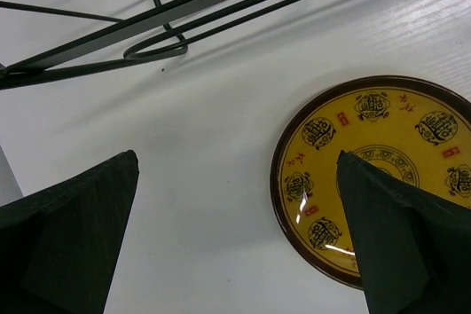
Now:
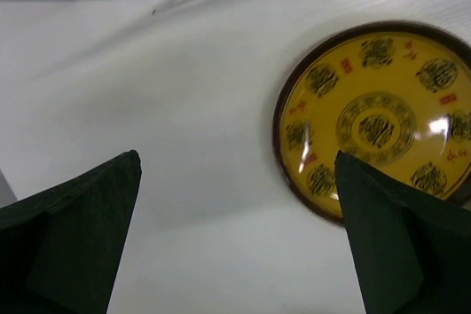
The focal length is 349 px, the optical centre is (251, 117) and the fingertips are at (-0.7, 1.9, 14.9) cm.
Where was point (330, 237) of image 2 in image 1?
[331, 291]
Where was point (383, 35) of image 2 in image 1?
[376, 89]
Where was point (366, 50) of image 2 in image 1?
[361, 103]
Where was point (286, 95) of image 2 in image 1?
[282, 147]
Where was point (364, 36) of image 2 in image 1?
[357, 90]
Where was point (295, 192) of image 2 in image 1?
[295, 244]
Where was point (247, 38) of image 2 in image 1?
[246, 93]
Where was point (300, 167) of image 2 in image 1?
[298, 217]
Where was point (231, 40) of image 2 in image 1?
[231, 95]
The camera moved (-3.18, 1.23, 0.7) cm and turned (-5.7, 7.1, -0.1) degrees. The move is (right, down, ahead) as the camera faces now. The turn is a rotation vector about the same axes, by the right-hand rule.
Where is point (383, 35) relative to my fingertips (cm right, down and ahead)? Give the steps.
In image 1: (376, 89)
Lens distortion: small
With the camera's turn undone = (376, 89) rotated by (5.7, -7.1, 0.1) degrees = (330, 55)
Parallax in x = 330 - 383 = -53 px
Pixels from centre = 330 - 251 = 79 px
Depth = (focal length * move right - pixels from centre * move ahead) / parallax = (349 * (-3.18) - 79 * 0.7) / (-53) = (-1109.82 - 55.3) / (-53) = -1165.12 / (-53) = 22.0 cm
Right of the camera = (x - centre x) * depth / focal length = (383 - 251) * 22.0 / 349 = 8.3 cm
Down from the camera = (y - centre y) * depth / focal length = (35 - 117) * 22.0 / 349 = -5.2 cm
From the fingertips = (right, down, depth) - fingertips = (8.3, -5.2, 22.0) - (-0.7, 1.9, 14.9) = (9.0, -7.1, 7.1) cm
Between the fingers? no
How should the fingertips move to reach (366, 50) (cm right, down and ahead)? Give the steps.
In image 1: (361, 103)
Lens distortion: small
With the camera's turn undone = (361, 103) rotated by (5.7, -7.1, 0.1) degrees = (316, 69)
Parallax in x = 316 - 366 = -50 px
Pixels from centre = 316 - 251 = 65 px
Depth = (focal length * move right - pixels from centre * move ahead) / parallax = (349 * (-3.18) - 65 * 0.7) / (-50) = (-1109.82 - 45.5) / (-50) = -1155.32 / (-50) = 23.1 cm
Right of the camera = (x - centre x) * depth / focal length = (366 - 251) * 23.1 / 349 = 7.6 cm
Down from the camera = (y - centre y) * depth / focal length = (50 - 117) * 23.1 / 349 = -4.4 cm
From the fingertips = (right, down, depth) - fingertips = (7.6, -4.4, 23.1) - (-0.7, 1.9, 14.9) = (8.3, -6.3, 8.2) cm
Between the fingers? no
